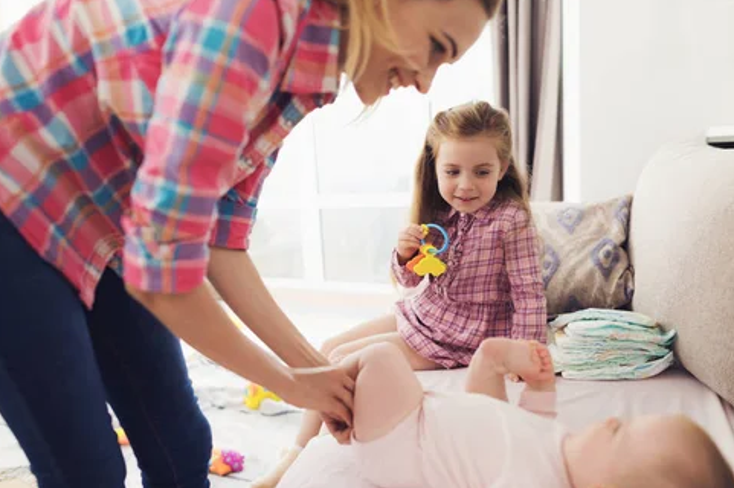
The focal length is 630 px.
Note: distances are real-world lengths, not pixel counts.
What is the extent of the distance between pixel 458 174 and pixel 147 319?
105 centimetres

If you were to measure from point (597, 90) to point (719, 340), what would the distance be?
5.65 feet

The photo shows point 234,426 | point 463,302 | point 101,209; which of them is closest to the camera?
point 101,209

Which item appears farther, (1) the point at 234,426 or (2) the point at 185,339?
(1) the point at 234,426

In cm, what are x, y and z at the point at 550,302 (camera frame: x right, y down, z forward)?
(53, 17, 185)

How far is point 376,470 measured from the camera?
1.00 meters

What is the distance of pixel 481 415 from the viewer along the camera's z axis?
1.02 m

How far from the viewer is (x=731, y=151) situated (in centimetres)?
149

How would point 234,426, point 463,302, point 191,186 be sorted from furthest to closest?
point 234,426, point 463,302, point 191,186

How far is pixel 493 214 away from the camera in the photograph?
1769 millimetres

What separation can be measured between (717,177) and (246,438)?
1.57m

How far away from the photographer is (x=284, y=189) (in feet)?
15.0

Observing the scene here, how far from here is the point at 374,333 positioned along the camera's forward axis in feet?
6.08

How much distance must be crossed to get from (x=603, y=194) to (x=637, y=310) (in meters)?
1.20

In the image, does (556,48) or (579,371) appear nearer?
(579,371)

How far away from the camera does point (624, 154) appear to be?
273 centimetres

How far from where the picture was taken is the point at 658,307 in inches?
61.1

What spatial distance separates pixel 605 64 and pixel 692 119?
1.37 ft

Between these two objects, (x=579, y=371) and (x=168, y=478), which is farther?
(x=579, y=371)

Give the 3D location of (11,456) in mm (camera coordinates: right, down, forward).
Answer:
(-1166, 698, 2024)

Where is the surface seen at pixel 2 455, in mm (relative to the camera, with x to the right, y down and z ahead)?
(-1203, 697, 2035)

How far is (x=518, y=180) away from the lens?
6.05 feet

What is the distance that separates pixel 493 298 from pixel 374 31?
1.15m
